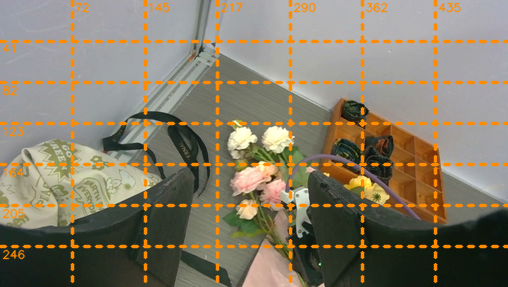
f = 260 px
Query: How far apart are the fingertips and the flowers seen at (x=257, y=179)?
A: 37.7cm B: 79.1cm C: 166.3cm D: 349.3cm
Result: A
